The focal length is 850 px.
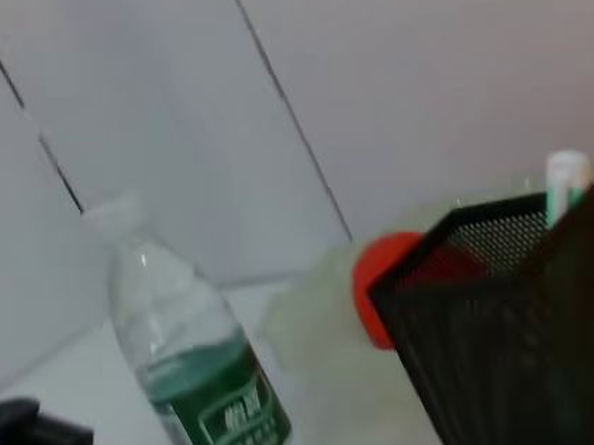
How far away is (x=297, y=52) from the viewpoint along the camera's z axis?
679 millimetres

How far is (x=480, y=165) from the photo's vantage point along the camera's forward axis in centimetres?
62.1

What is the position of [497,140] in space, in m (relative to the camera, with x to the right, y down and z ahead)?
(0.141, -0.058, 0.601)

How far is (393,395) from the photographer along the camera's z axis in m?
0.50

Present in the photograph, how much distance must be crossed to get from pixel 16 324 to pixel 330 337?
502mm

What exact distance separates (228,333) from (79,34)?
1.698 ft

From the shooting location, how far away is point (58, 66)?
89.8cm

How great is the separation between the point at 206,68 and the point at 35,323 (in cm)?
39.2

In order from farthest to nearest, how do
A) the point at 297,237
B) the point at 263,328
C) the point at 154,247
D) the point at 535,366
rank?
the point at 297,237 > the point at 263,328 > the point at 154,247 > the point at 535,366

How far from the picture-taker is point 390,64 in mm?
627

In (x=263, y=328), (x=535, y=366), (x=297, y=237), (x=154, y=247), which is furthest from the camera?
(x=297, y=237)

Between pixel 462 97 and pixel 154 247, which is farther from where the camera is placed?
pixel 462 97

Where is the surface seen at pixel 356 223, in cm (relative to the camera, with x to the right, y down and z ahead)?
(5.1, 0.1, 73.0)

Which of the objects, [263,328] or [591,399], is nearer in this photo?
[591,399]

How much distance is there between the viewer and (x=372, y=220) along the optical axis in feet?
2.35

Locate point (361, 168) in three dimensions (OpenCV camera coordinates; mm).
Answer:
(52, -44, 696)

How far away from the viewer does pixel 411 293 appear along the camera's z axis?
329 millimetres

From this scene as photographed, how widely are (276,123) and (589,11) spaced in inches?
11.53

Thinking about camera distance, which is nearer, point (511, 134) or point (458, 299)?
point (458, 299)

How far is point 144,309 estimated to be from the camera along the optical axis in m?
0.42

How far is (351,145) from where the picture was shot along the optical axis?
69.2 centimetres

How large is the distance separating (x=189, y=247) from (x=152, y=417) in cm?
28.5

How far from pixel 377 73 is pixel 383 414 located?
0.27 metres
